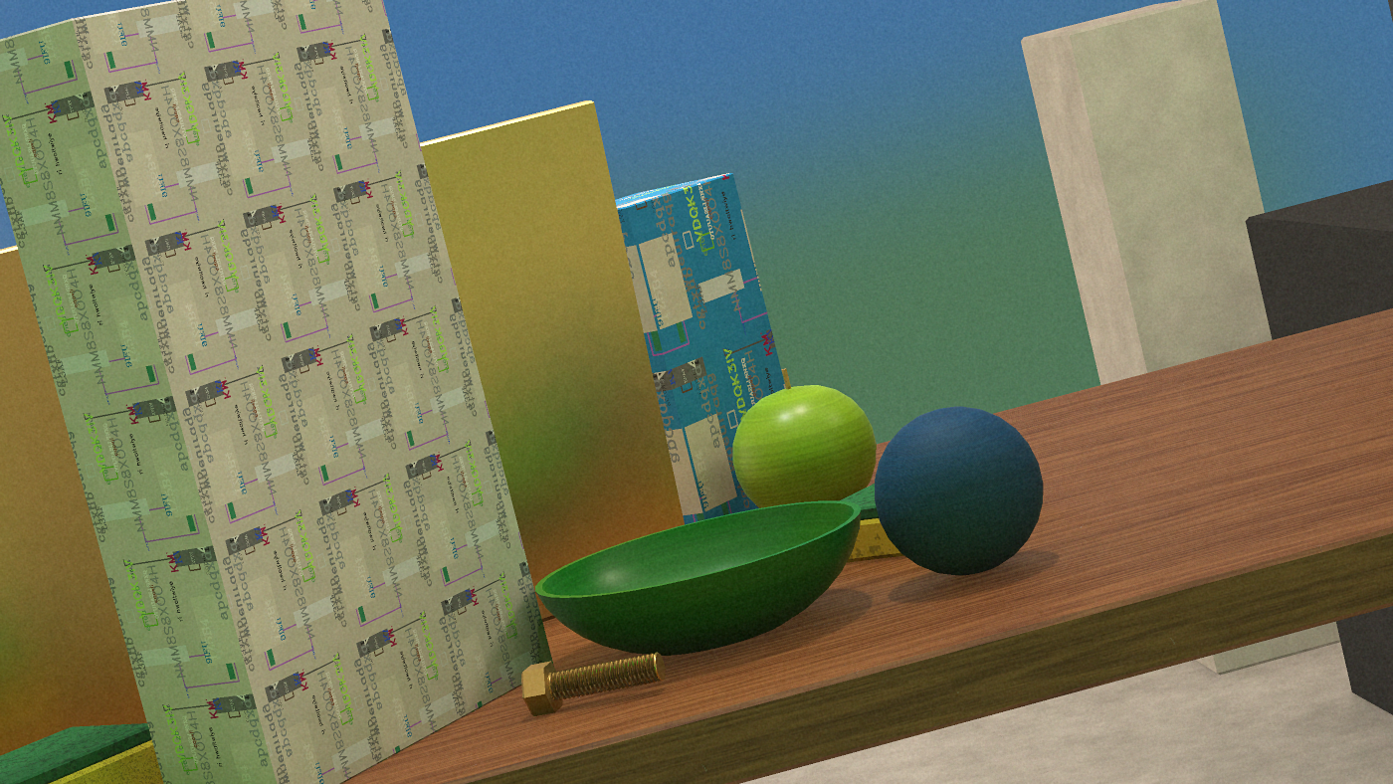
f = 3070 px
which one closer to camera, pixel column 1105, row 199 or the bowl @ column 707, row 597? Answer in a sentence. Between the bowl @ column 707, row 597 and pixel column 1105, row 199, the nearer to the camera turns out to be the bowl @ column 707, row 597.
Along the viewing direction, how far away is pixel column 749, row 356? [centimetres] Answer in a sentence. The estimated depth of pixel column 749, row 356 from the camera is 159 centimetres.
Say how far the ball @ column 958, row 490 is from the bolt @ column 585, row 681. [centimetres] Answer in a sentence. Going straight from the ball @ column 958, row 490 to the bolt @ column 585, row 681 covers 17 centimetres.
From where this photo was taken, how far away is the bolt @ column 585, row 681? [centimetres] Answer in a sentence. The distance between the lens and the bolt @ column 585, row 681 is 122 centimetres.
